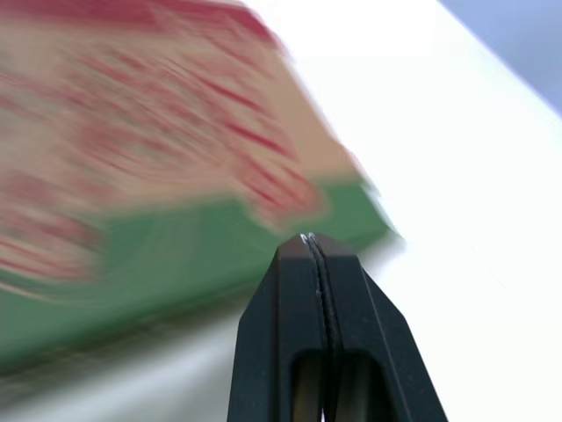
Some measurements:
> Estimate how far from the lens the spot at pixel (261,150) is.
16.5 centimeters
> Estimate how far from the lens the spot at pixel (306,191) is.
15.8 centimeters
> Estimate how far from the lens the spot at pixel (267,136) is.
17.3 centimeters
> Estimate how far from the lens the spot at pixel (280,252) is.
7.8 centimeters
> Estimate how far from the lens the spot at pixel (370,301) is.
6.6 centimeters
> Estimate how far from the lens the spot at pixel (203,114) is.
16.6 centimeters
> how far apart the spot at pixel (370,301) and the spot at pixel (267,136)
12.3 centimeters
